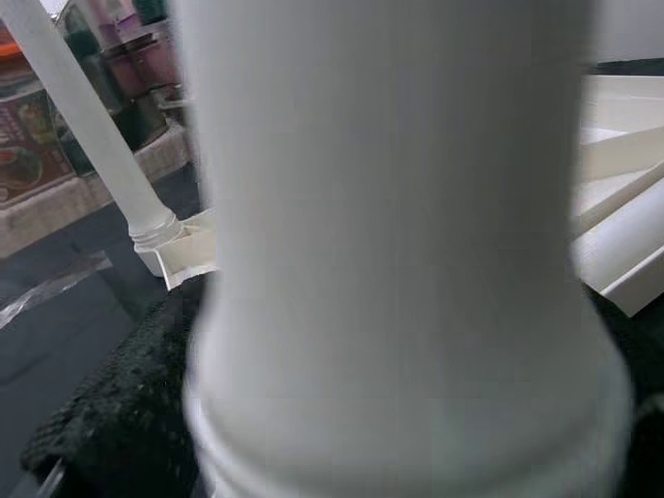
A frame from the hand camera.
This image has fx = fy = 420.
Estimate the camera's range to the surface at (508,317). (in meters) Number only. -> 0.064
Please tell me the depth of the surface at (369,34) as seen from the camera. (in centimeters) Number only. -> 8.3
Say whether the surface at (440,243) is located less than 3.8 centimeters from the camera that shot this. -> No
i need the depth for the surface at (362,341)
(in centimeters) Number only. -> 6.2
